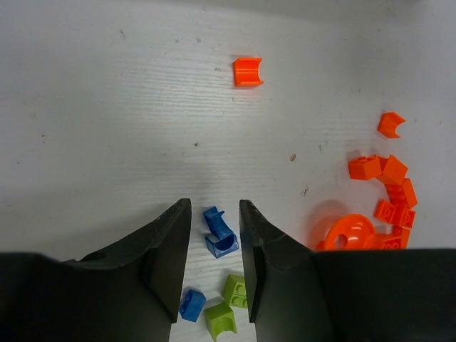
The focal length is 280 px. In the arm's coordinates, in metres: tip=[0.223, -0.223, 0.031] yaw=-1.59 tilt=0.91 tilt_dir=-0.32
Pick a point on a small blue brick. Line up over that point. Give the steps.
Small blue brick: pixel (190, 309)
Spot straight below the gripper: (204, 199)
Error right in the image ≈ -0.012 m
Error up in the image ≈ -0.067 m
Image right, in the arm's axes = (cos(yaw), sin(yaw)) = (cos(-1.59), sin(-1.59)) = (-0.019, -1.000)
Image up, in the arm's axes = (-sin(yaw), cos(yaw)) = (1.000, -0.019)
Move = error right × image right + error up × image up = -0.012 × (-0.019, -1.000) + (-0.067) × (1.000, -0.019) = (-0.067, 0.013) m
Goal = tip + move = (0.223, -0.223) + (-0.067, 0.013) = (0.156, -0.210) m
Length of the move = √((-0.067)² + 0.013²) = 0.068 m
Lined up already (within 0.02 m)? 0.068 ≥ 0.02, so no
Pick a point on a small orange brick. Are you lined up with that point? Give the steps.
Small orange brick: pixel (385, 210)
Spot straight below the gripper: (204, 199)
Error right in the image ≈ 0.153 m
Error up in the image ≈ -0.017 m
Image right, in the arm's axes = (cos(yaw), sin(yaw)) = (cos(-1.59), sin(-1.59)) = (-0.019, -1.000)
Image up, in the arm's axes = (-sin(yaw), cos(yaw)) = (1.000, -0.019)
Move = error right × image right + error up × image up = 0.153 × (-0.019, -1.000) + (-0.017) × (1.000, -0.019) = (-0.020, -0.153) m
Goal = tip + move = (0.223, -0.223) + (-0.020, -0.153) = (0.203, -0.376) m
Length of the move = √((-0.020)² + (-0.153)²) = 0.154 m
Lined up (within 0.02 m)? 0.154 ≥ 0.02, so no
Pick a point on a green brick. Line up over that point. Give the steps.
Green brick: pixel (233, 295)
Spot straight below the gripper: (204, 199)
Error right in the image ≈ 0.016 m
Error up in the image ≈ -0.061 m
Image right, in the arm's axes = (cos(yaw), sin(yaw)) = (cos(-1.59), sin(-1.59)) = (-0.019, -1.000)
Image up, in the arm's axes = (-sin(yaw), cos(yaw)) = (1.000, -0.019)
Move = error right × image right + error up × image up = 0.016 × (-0.019, -1.000) + (-0.061) × (1.000, -0.019) = (-0.061, -0.015) m
Goal = tip + move = (0.223, -0.223) + (-0.061, -0.015) = (0.162, -0.238) m
Length of the move = √((-0.061)² + (-0.015)²) = 0.063 m
Lined up already (within 0.02 m)? 0.063 ≥ 0.02, so no
